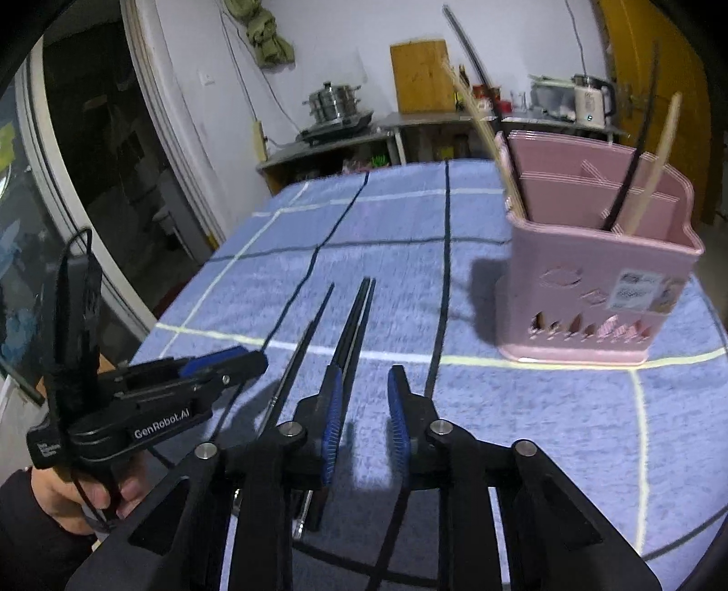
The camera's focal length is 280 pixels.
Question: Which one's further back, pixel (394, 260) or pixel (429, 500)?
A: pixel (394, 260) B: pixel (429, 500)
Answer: A

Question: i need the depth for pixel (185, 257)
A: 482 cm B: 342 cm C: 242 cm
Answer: C

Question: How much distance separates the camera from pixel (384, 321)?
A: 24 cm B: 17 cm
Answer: A

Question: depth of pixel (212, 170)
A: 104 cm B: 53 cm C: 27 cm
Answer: A

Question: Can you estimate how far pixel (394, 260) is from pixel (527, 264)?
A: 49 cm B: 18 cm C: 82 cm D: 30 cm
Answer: B

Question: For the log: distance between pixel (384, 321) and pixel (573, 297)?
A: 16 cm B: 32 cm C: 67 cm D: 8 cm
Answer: A

